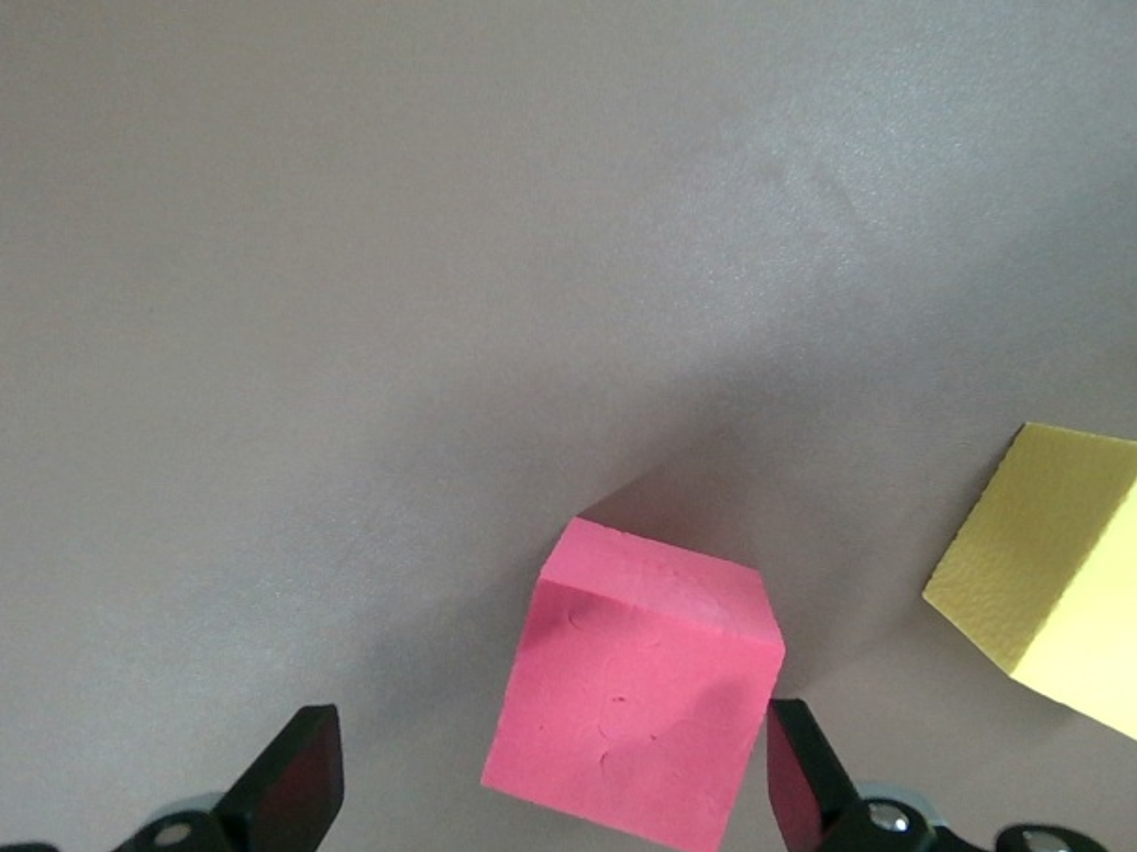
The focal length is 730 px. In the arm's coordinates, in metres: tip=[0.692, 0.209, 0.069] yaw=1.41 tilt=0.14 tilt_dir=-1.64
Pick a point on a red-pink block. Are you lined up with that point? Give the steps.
Red-pink block: pixel (649, 653)
Where the gripper would land: (565, 688)
Error right in the picture ≈ 0.021 m
Error up in the picture ≈ 0.010 m
Picture right, in the arm's axes = (cos(yaw), sin(yaw)) = (cos(1.41), sin(1.41)) = (0.160, 0.987)
Picture up, in the arm's axes = (-sin(yaw), cos(yaw)) = (-0.987, 0.160)
Move = error right × picture right + error up × picture up = 0.021 × (0.160, 0.987) + 0.010 × (-0.987, 0.160) = (-0.007, 0.022) m
Goal = tip + move = (0.692, 0.209) + (-0.007, 0.022) = (0.685, 0.231) m
Distance to move = √((-0.007)² + 0.022²) = 0.023 m
Lined up (within 0.02 m)? 0.023 ≥ 0.02, so no
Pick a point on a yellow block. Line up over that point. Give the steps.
Yellow block: pixel (1066, 574)
Where the gripper would land: (565, 688)
Error right in the picture ≈ 0.116 m
Error up in the picture ≈ 0.031 m
Picture right, in the arm's axes = (cos(yaw), sin(yaw)) = (cos(1.41), sin(1.41)) = (0.160, 0.987)
Picture up, in the arm's axes = (-sin(yaw), cos(yaw)) = (-0.987, 0.160)
Move = error right × picture right + error up × picture up = 0.116 × (0.160, 0.987) + 0.031 × (-0.987, 0.160) = (-0.012, 0.119) m
Goal = tip + move = (0.692, 0.209) + (-0.012, 0.119) = (0.680, 0.328) m
Distance to move = √((-0.012)² + 0.119²) = 0.120 m
Lined up to begin with (within 0.02 m)? 0.120 ≥ 0.02, so no
